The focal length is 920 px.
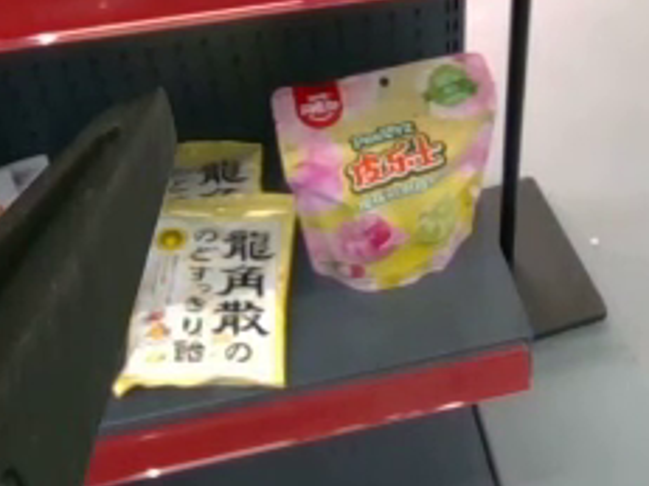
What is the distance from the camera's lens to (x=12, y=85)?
882 mm

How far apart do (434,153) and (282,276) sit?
0.18 metres

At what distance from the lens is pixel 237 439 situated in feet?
2.60

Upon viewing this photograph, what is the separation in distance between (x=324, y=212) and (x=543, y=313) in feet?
2.49

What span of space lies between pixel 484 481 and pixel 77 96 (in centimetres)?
68.3

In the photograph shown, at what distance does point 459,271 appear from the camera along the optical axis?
865 millimetres

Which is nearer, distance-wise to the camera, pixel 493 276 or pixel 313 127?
pixel 313 127

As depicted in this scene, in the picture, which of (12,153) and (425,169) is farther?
(12,153)

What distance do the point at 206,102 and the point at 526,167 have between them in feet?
2.96

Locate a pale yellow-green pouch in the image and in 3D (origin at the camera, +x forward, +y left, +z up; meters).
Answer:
(386,169), at (0.751, -0.052, 0.060)

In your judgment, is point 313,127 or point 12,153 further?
point 12,153

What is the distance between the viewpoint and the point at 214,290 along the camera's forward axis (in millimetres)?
823

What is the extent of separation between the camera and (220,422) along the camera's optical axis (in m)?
0.78

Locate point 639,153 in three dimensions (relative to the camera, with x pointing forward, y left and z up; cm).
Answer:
(169.8, -60.0, 17.0)

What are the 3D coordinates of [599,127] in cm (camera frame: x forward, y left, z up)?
(174.8, -53.9, 22.5)

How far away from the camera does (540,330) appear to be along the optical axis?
4.686ft

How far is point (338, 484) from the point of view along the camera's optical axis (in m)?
1.20

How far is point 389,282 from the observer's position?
2.771ft
